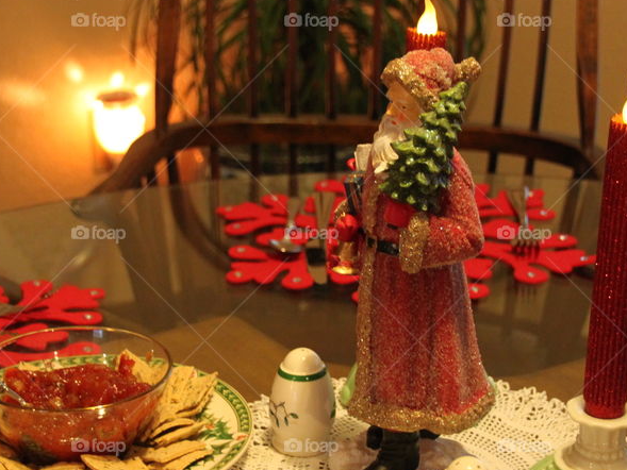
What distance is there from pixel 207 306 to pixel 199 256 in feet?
0.54

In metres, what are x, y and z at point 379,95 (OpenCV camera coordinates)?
(0.13, -0.27, 2.12)

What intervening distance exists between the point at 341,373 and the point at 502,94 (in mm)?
1044

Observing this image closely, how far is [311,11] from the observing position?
277cm

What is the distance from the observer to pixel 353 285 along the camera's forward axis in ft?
4.52

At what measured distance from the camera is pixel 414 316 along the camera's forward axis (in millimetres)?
909

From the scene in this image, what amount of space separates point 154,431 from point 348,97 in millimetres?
1895

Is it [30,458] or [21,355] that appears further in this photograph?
[21,355]

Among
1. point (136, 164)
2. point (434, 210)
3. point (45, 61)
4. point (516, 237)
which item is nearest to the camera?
point (434, 210)

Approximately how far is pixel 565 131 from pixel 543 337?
1.69 m

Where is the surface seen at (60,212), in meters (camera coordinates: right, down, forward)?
(-0.37, -0.03, 1.61)

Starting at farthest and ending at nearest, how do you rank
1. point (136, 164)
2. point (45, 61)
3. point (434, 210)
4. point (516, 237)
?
point (45, 61) > point (136, 164) > point (516, 237) > point (434, 210)

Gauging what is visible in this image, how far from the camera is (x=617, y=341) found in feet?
2.73

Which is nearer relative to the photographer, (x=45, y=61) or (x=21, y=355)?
(x=21, y=355)

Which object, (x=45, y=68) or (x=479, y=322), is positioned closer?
(x=479, y=322)

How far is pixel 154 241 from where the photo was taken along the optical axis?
1.52 meters

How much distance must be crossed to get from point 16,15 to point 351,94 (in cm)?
91

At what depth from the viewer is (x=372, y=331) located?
36.5 inches

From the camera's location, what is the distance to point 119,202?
167cm

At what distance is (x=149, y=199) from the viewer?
168 cm

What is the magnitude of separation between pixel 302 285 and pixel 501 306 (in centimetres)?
24

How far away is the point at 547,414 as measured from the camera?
42.5 inches

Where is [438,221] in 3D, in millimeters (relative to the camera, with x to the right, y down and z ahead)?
(98, -10, 866)
